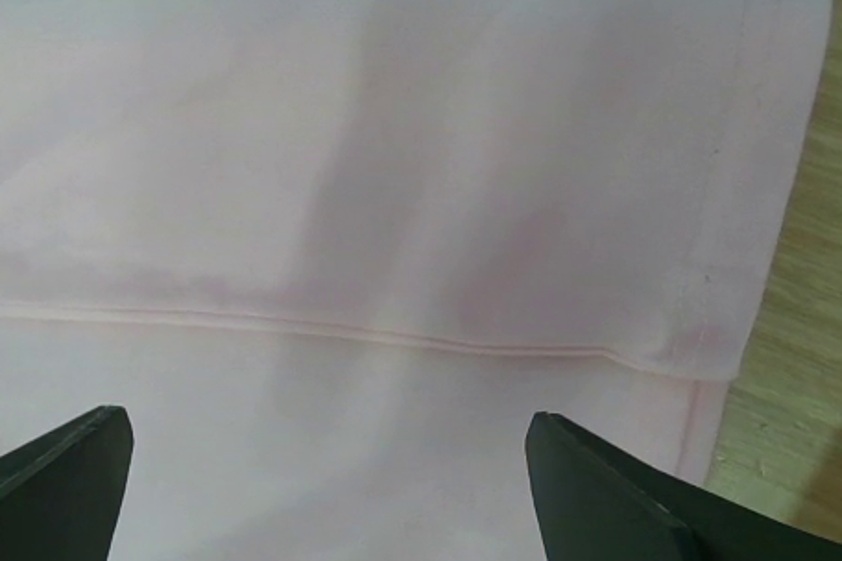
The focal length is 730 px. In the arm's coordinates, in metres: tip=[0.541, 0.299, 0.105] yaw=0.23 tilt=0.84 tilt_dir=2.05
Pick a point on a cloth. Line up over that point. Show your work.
Cloth: pixel (336, 227)
Where the gripper would land: (396, 378)
Gap right in the picture: about -0.019 m
Gap up in the picture: about 0.047 m
Picture right, in the arm's axes = (cos(yaw), sin(yaw)) = (cos(0.23), sin(0.23)) = (0.974, 0.228)
Picture up, in the arm's axes = (-sin(yaw), cos(yaw)) = (-0.228, 0.974)
Move = gap right * picture right + gap up * picture up = -0.019 * (0.974, 0.228) + 0.047 * (-0.228, 0.974) = (-0.029, 0.041) m
Target = tip + move = (0.541, 0.299) + (-0.029, 0.041) = (0.512, 0.340) m
Length of the move = sqrt((-0.029)^2 + 0.041^2) = 0.050 m
Lined up before moving (within 0.02 m)? 0.050 >= 0.02, so no
